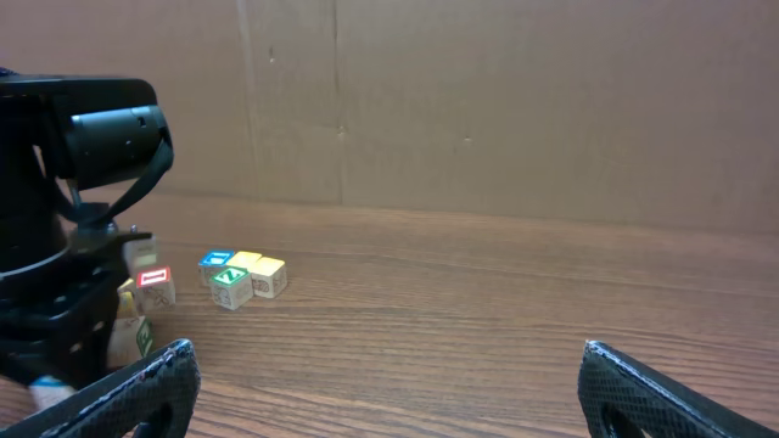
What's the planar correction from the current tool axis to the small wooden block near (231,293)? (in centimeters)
15.8 cm to the left, 16.5 cm down
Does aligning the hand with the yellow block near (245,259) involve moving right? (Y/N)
N
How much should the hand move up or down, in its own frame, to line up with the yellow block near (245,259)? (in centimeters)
15.2 cm down
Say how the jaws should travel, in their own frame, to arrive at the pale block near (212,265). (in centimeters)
19.0 cm to the left, 15.3 cm down, 29.2 cm forward
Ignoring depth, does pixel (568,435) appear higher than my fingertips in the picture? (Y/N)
N
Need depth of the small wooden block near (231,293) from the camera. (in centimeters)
about 39.9 cm
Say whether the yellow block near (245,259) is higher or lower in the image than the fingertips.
higher
